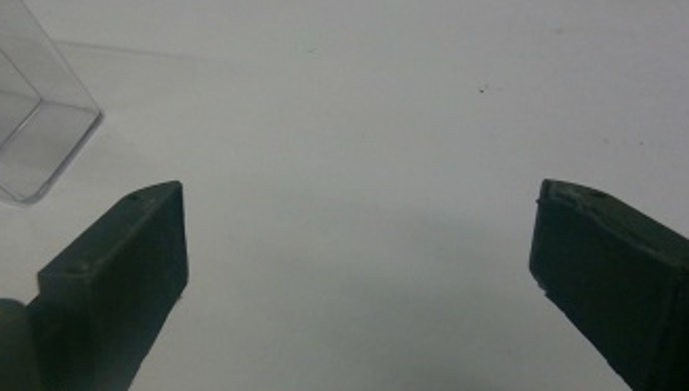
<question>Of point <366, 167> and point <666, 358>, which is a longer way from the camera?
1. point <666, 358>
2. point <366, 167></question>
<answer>2. point <366, 167></answer>
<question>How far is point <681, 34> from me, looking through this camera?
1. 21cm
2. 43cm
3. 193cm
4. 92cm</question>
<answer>1. 21cm</answer>
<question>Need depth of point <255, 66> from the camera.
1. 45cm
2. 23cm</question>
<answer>2. 23cm</answer>
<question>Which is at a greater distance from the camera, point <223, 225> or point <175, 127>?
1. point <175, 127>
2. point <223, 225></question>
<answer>1. point <175, 127></answer>
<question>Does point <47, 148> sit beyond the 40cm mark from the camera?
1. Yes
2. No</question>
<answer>2. No</answer>
